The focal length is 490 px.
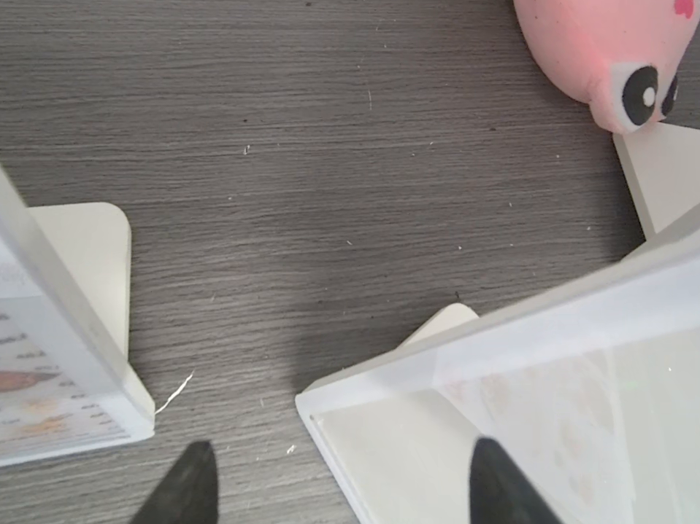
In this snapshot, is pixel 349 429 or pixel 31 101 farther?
pixel 31 101

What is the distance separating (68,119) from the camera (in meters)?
0.248

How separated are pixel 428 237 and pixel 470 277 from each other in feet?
0.103

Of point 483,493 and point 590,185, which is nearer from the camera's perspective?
point 483,493

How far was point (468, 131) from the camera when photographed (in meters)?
0.302

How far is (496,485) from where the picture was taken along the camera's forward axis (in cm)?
8.8

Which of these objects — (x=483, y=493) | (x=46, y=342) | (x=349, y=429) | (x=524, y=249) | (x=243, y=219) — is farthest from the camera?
(x=524, y=249)

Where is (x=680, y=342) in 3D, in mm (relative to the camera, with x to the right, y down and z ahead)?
(58, 13, 91)

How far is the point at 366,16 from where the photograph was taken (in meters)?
0.302

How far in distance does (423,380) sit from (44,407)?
121mm

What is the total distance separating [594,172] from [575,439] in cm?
24.5

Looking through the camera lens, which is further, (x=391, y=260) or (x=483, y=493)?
(x=391, y=260)

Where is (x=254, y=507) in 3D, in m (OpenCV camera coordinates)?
(-0.044, 0.103, 0.239)

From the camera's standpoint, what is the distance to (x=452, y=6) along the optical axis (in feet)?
1.044

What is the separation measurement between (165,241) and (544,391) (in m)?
0.193

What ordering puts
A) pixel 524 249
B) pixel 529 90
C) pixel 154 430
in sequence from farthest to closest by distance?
pixel 529 90, pixel 524 249, pixel 154 430

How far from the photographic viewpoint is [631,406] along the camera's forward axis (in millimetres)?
104

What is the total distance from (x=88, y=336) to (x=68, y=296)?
0.020m

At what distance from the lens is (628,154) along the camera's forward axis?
31.4cm

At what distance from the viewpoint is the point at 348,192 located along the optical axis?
0.906 ft

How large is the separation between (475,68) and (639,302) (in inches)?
10.09

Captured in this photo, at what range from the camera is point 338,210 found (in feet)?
0.896

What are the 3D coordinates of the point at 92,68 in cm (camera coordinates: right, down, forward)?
(-14.3, -10.1, 25.5)
